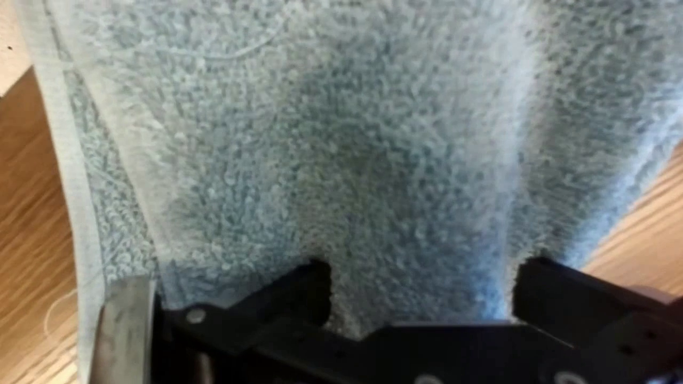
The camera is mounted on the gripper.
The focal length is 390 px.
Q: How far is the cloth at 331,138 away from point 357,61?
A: 0.9 inches or so.
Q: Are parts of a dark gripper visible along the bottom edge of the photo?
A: Yes, dark gripper parts are visible along the bottom edge.
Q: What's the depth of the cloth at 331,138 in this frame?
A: The camera is 4.7 inches from the cloth at 331,138.
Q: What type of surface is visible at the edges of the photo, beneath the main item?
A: A wood-grain surface
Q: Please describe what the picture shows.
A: The picture shows a close view of a greyish-blue terry towel lying on a wood-grain surface, with dark gripper fingers at the bottom edge.
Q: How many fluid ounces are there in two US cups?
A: 16 fluid ounces
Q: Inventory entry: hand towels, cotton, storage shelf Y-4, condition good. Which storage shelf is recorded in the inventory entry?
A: Shelf Y-4
